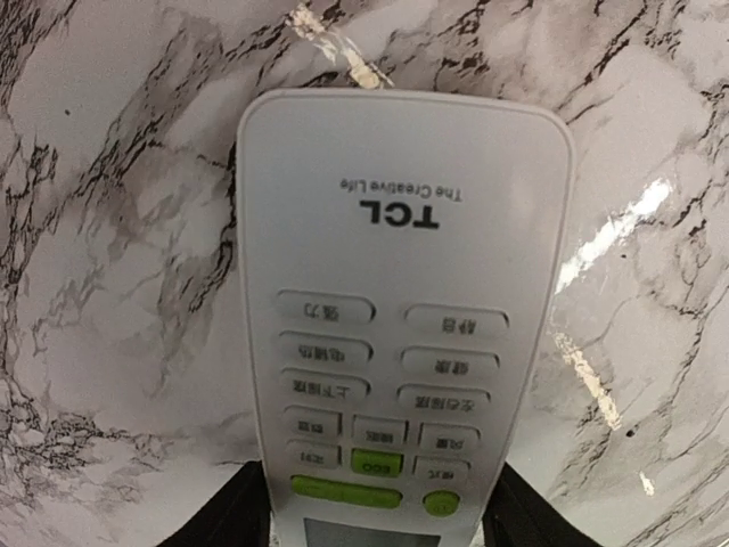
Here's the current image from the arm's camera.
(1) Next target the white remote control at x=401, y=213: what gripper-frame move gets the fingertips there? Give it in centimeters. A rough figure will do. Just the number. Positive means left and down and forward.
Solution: (0, -7, -1)
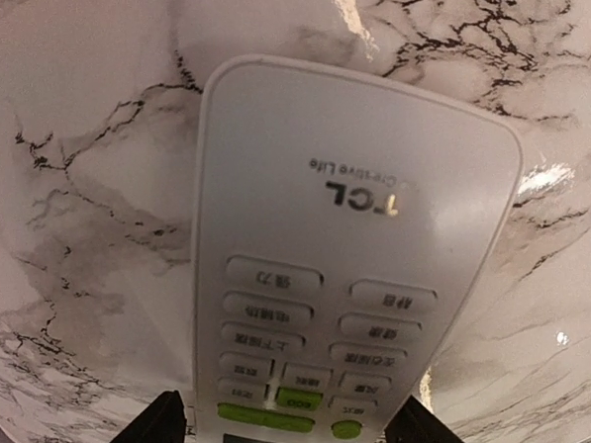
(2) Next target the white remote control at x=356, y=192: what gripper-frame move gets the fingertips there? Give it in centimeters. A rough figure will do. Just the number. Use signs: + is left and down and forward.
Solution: (-1, -7, -1)
